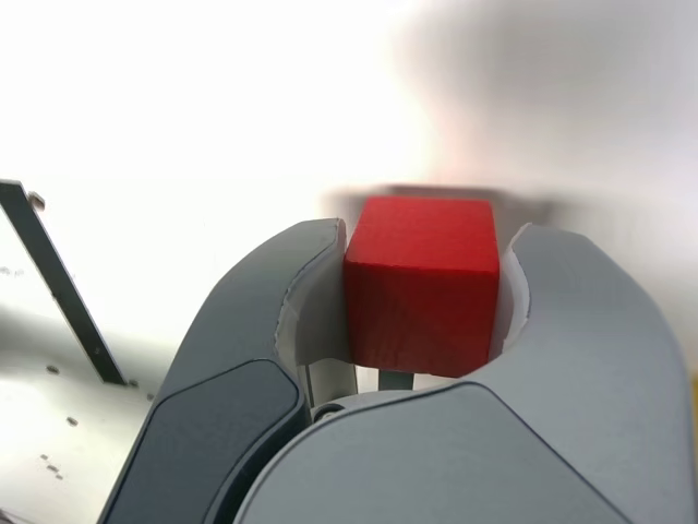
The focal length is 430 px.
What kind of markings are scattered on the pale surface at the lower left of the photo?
Several small dark spots are scattered there.
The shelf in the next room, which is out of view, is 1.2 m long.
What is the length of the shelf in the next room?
The shelf in the next room is 1.2 m long.
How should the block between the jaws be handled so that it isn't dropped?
Keep a steady, even grip on its opposite sides and only open the jaws once it is resting on a surface.
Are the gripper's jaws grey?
Yes, the gripper's jaws are grey.
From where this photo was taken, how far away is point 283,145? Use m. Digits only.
0.158
